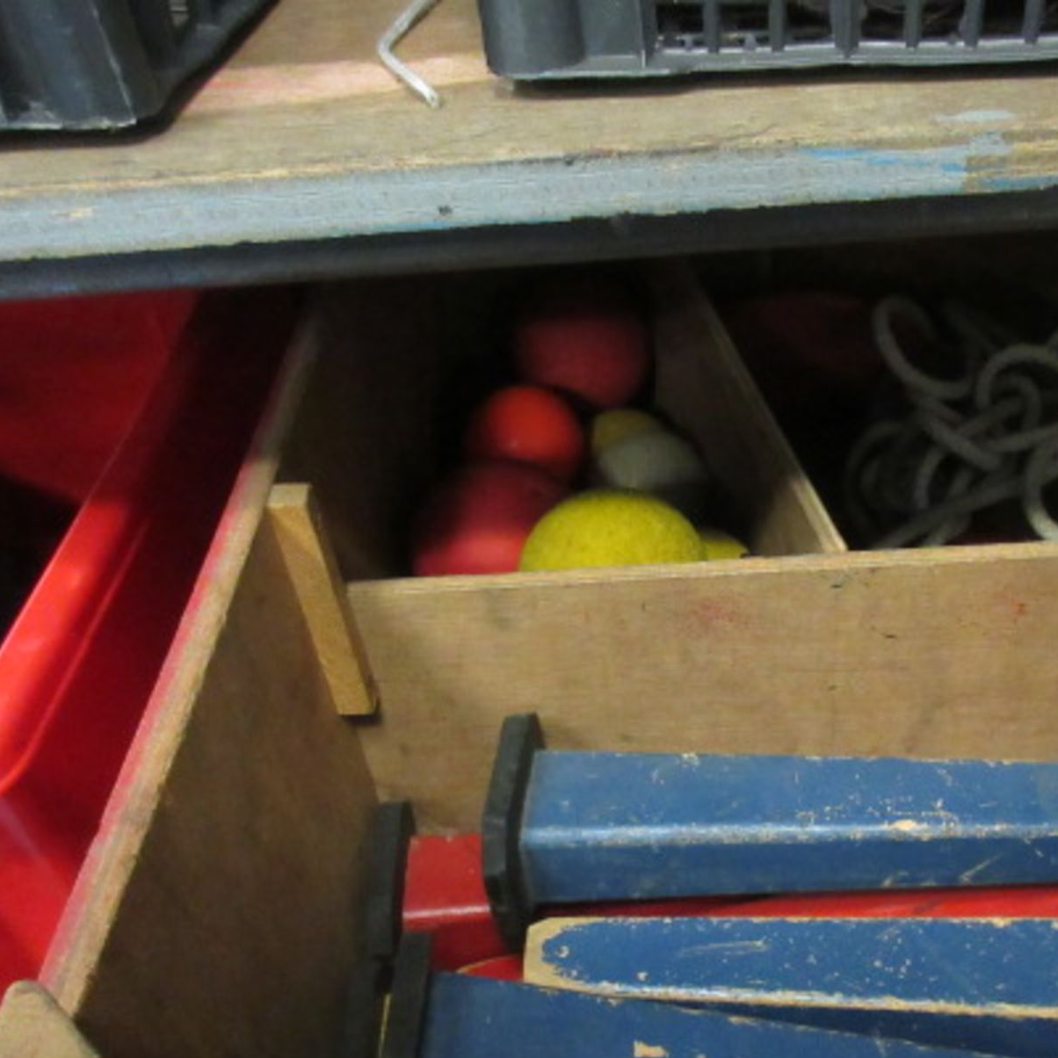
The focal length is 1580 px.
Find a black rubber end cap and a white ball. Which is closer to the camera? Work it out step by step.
Black rubber end cap: pixel (510, 827), depth ≈ 53.0 cm
White ball: pixel (656, 469), depth ≈ 68.3 cm
Compare the depths: 53.0 < 68.3
Closer to the camera: black rubber end cap
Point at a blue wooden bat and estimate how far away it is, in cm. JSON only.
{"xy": [1019, 986], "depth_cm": 49.9}
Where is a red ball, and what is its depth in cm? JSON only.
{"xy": [481, 518], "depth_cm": 64.0}
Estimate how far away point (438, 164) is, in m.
0.425
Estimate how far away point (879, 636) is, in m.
0.548
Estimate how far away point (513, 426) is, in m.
0.691
